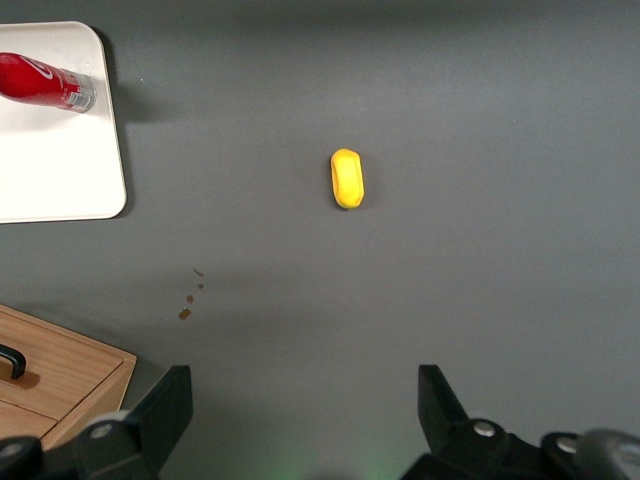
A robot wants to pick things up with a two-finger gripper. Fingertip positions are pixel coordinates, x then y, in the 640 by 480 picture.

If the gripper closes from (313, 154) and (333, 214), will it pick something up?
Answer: No

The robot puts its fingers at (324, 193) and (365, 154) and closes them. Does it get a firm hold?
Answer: Yes

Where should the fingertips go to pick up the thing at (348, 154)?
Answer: [[325, 179], [368, 177]]

